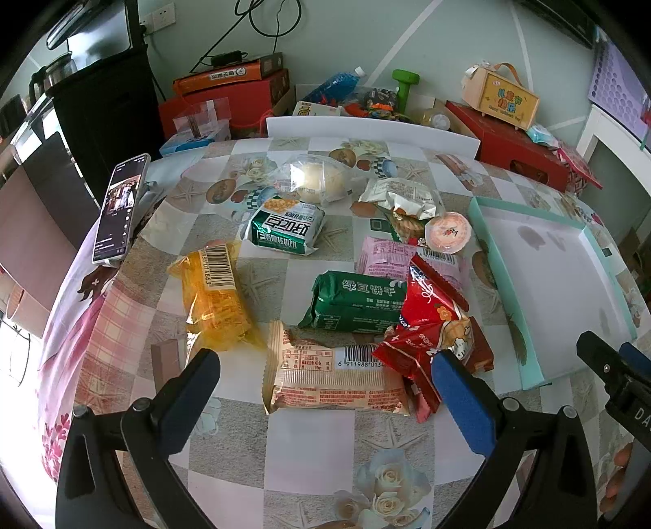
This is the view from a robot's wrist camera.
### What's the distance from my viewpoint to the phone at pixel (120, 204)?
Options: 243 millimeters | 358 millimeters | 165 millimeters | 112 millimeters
243 millimeters

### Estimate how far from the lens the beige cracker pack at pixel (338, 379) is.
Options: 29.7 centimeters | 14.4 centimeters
14.4 centimeters

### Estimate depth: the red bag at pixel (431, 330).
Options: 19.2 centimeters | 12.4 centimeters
12.4 centimeters

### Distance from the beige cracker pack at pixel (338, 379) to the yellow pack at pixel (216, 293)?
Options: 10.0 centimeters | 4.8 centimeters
10.0 centimeters

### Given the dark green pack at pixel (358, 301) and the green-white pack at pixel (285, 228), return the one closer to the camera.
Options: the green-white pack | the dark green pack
the dark green pack

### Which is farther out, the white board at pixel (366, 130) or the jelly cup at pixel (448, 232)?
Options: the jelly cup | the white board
the white board

